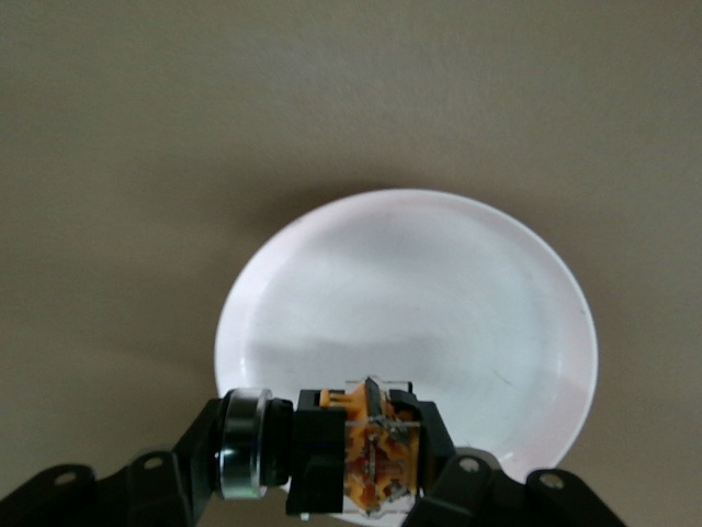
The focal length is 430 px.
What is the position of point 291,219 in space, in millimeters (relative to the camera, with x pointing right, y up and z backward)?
(-31, 23, -209)

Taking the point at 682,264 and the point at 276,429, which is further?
the point at 682,264

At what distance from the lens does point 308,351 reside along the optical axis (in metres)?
0.225

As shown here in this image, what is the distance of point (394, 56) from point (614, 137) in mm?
107

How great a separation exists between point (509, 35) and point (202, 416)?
0.640ft

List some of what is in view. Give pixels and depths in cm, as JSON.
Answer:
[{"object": "orange switch", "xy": [368, 451], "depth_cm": 13.2}, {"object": "pale plate", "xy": [439, 298], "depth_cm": 21.4}]

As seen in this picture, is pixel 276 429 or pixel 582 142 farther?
pixel 582 142

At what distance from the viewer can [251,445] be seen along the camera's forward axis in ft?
0.424

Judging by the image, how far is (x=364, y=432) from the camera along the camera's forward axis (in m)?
0.132

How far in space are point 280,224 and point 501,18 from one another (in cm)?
13.5

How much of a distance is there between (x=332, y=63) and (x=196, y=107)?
6.7cm

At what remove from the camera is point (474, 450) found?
0.220m

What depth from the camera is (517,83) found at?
0.616 ft

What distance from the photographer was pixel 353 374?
0.228 metres

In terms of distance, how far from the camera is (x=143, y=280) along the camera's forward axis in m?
0.222

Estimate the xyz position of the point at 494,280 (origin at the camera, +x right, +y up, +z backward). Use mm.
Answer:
(69, -8, -209)

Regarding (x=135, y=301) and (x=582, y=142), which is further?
(x=135, y=301)

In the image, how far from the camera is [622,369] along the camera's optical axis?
0.727 feet
